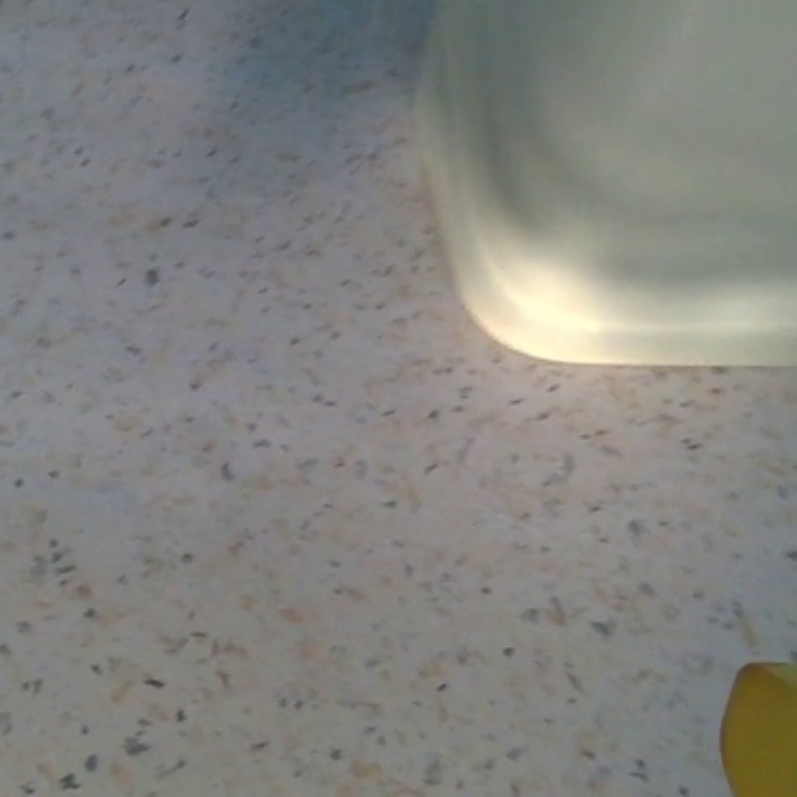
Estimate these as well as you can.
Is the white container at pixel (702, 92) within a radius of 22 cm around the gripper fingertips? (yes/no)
yes

